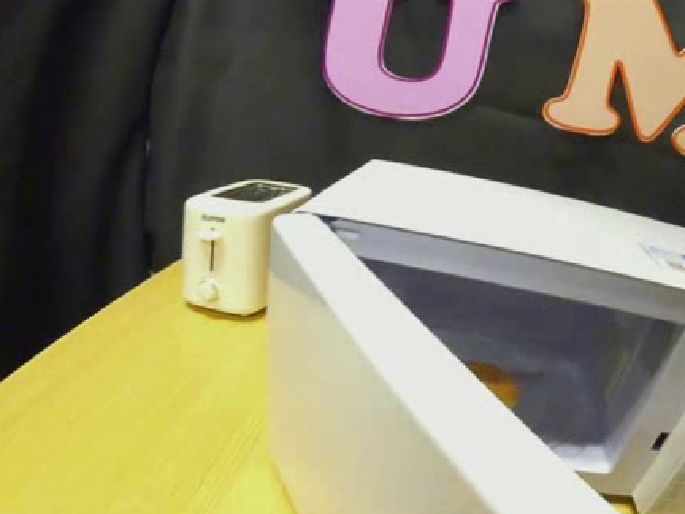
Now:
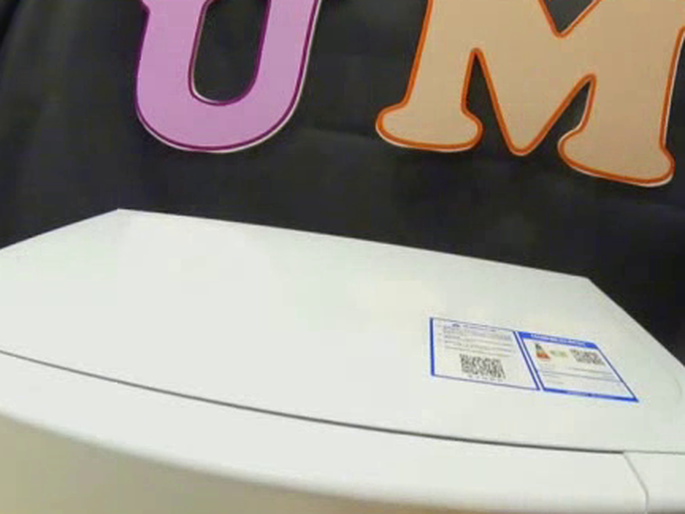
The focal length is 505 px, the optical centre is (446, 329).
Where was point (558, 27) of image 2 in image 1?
[678, 49]
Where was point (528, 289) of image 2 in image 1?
[671, 233]
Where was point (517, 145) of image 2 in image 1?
[644, 133]
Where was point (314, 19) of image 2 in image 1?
[492, 24]
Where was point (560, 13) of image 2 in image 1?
[679, 37]
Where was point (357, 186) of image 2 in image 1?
[521, 153]
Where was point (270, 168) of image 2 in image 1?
[446, 133]
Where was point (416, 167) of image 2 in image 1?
[567, 143]
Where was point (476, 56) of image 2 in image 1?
[618, 66]
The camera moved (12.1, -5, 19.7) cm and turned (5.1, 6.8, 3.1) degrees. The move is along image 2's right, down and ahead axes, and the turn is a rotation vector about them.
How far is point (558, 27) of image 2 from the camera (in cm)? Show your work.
Same point in image 1: (678, 49)
Lens distortion: too large to triangulate
Depth by eye ≈ 48.3 cm
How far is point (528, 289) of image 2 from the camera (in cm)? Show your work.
Same point in image 1: (671, 233)
Lens distortion: too large to triangulate
Depth by eye ≈ 31.1 cm
